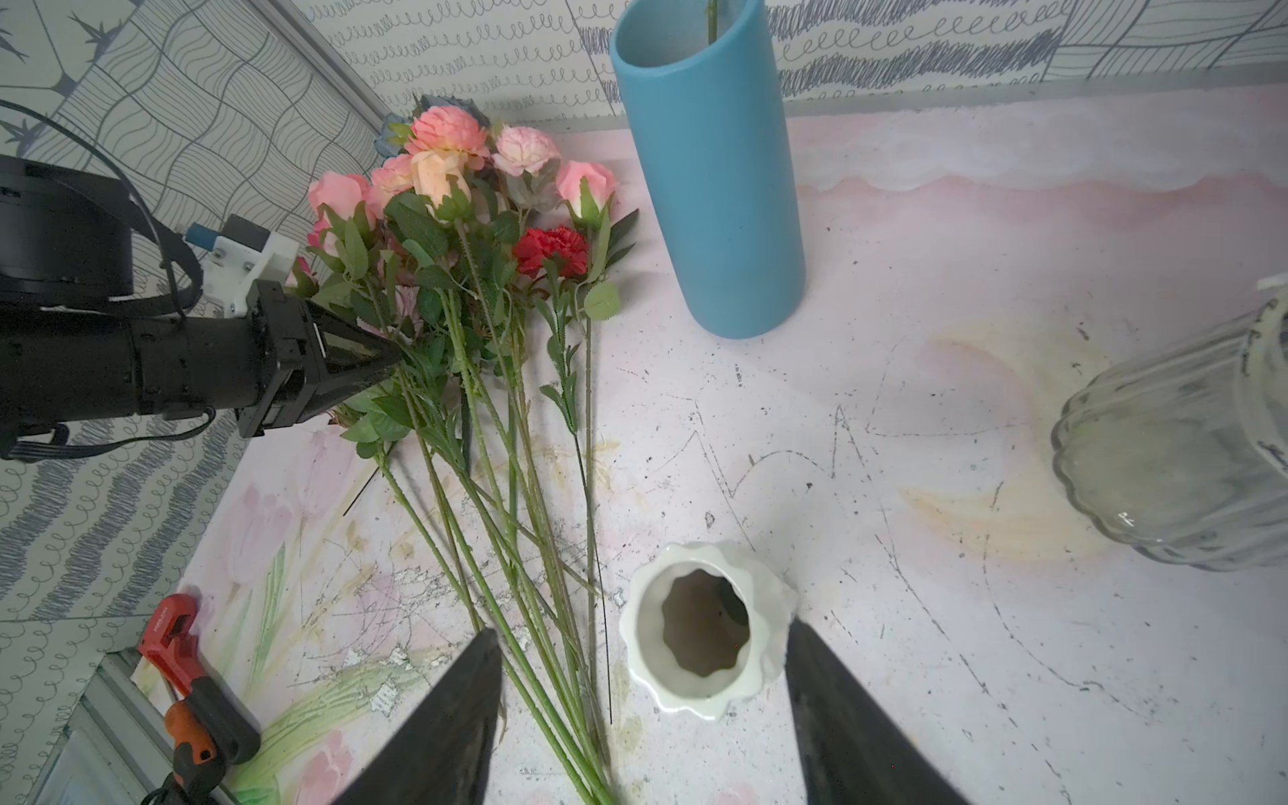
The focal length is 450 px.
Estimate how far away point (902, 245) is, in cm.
35.5
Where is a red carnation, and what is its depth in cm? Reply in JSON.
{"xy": [561, 241], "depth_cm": 40.6}
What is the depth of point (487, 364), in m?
0.47
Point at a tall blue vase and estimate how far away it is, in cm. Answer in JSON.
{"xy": [700, 96], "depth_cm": 20.1}
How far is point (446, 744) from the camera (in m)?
0.07
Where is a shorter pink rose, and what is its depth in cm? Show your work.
Position in the image: (574, 172)
Endpoints: (564, 199), (606, 168)
Size in pixels = √((606 − 564)² + (199 − 168)²) = 52 px
Real size ≈ 5.0 cm
Depth = focal length × real size / size in pixels = 450 × 5.0 / 52 = 43.3 cm
